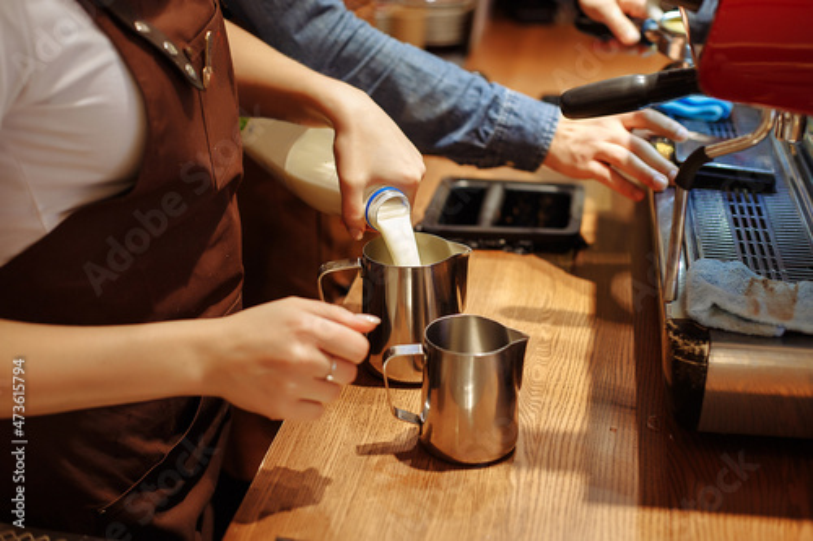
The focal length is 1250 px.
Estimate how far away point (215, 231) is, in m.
1.19
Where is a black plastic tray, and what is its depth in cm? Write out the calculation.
Location: (506, 215)
Edges: (426, 210), (581, 218)
Size in the image = sqrt((581 - 426)^2 + (218 - 210)^2) = 155 px
Real size ≈ 19.8 cm
Depth = focal length * real size / size in the image = 1250 * 19.8 / 155 = 159.7 cm
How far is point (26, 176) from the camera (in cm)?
101.6
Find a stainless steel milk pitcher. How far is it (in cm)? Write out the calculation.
Location: (407, 294)
Edges: (366, 364), (444, 239)
Size in the image = sqrt((444 - 366)^2 + (364 - 239)^2) = 147 px
Real size ≈ 13.9 cm
Depth = focal length * real size / size in the image = 1250 * 13.9 / 147 = 118.2 cm
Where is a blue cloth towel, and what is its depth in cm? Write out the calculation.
Location: (698, 108)
Edges: (656, 106), (730, 109)
Size in the image = sqrt((730 - 656)^2 + (109 - 106)^2) = 74 px
Real size ≈ 9.3 cm
Depth = focal length * real size / size in the image = 1250 * 9.3 / 74 = 157.1 cm
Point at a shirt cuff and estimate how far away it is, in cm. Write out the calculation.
Location: (522, 132)
Edges: (511, 166), (534, 99)
Size in the image = sqrt((534 - 511)^2 + (166 - 99)^2) = 71 px
Real size ≈ 8.3 cm
Depth = focal length * real size / size in the image = 1250 * 8.3 / 71 = 146.1 cm
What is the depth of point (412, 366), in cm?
119.0
